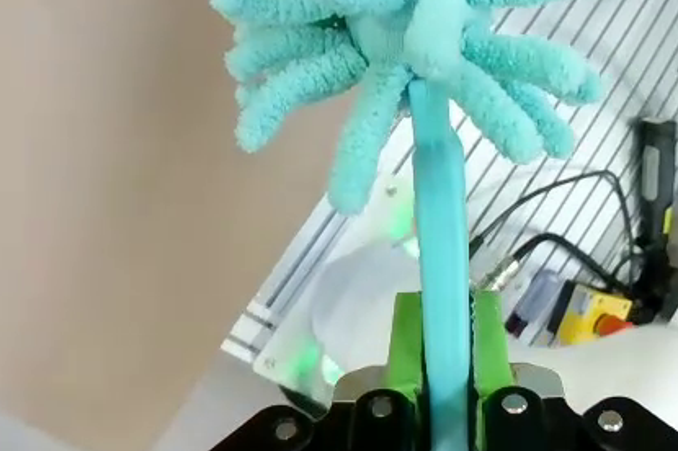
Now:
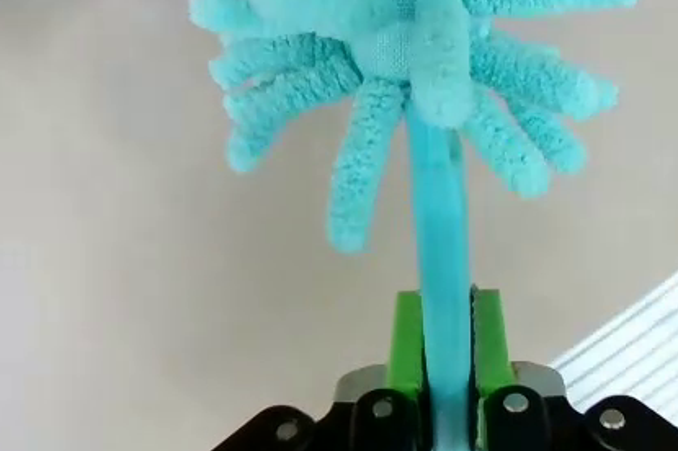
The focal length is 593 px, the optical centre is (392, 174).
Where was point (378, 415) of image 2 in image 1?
on the gripper
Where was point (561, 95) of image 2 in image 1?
moved
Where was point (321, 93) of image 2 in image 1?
moved
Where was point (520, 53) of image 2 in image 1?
moved
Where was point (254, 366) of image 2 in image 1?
[192, 46]
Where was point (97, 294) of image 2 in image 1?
[17, 10]
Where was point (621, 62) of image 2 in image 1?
out of view
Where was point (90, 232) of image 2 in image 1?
out of view
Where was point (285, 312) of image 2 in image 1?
out of view
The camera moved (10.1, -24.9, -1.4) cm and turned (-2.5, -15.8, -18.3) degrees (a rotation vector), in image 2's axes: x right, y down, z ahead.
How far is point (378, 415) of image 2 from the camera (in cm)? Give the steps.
Same point in image 1: it moves with the camera, so can't triangulate
Estimated depth: about 10.3 cm
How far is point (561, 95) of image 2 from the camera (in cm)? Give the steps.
Same point in image 1: it moved, so can't triangulate
Estimated depth: about 11.6 cm
